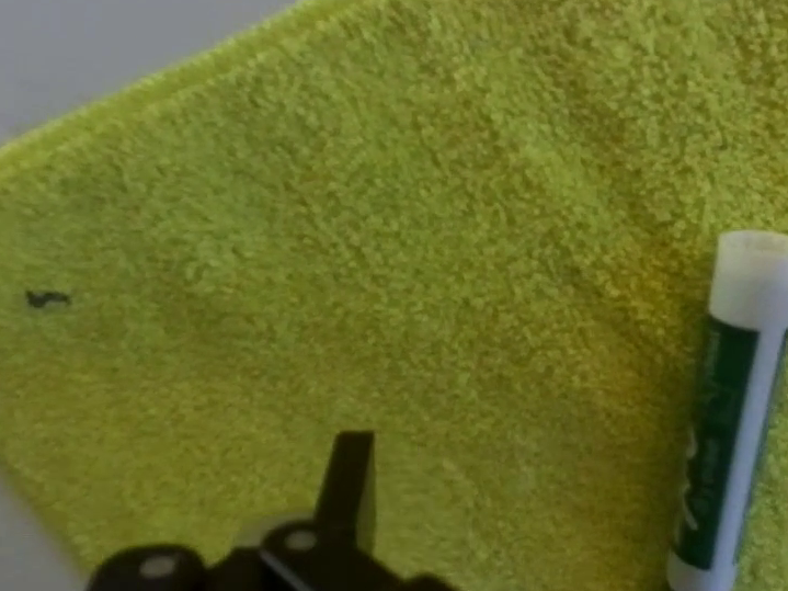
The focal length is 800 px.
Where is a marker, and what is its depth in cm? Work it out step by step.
Pixel: (731, 432)
Endpoints: (690, 429), (766, 441)
Apparent size = √((766 − 690)² + (441 − 429)²) = 77 px
Real size ≈ 1.7 cm
Distance = focal length × real size ÷ apparent size = 800 × 1.7 ÷ 77 = 17.7 cm
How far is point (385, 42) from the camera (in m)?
0.173
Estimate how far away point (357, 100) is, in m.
0.178
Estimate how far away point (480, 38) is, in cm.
17.1
